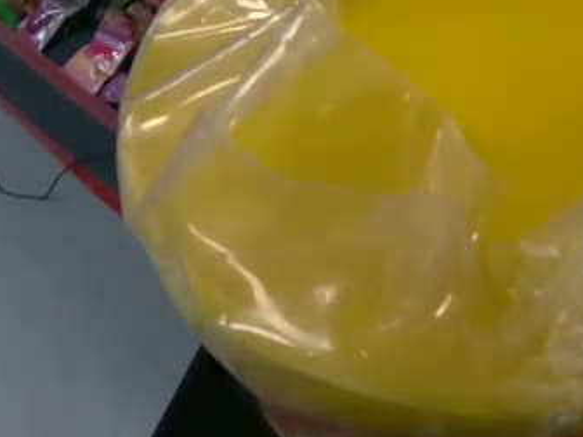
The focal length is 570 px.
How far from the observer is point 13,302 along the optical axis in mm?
1432

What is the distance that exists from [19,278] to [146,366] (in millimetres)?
429

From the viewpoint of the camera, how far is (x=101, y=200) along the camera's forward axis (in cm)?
148.0

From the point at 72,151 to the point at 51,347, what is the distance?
486mm

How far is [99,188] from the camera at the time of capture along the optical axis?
1457 millimetres

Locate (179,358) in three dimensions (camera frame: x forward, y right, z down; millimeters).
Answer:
(1259, -237, 302)

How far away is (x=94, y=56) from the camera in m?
1.081

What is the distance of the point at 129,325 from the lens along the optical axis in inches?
52.48

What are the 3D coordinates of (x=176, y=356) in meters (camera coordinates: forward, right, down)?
(1.266, -0.246, 0.299)

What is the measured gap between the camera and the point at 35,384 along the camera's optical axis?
1.313 meters

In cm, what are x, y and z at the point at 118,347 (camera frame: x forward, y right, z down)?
(131.3, -37.9, 28.8)

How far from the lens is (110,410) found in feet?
4.090

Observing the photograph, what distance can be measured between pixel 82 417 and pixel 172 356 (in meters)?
0.220

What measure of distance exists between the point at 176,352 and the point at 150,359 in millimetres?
60

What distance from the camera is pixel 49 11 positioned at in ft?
3.769

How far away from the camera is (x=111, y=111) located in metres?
1.026
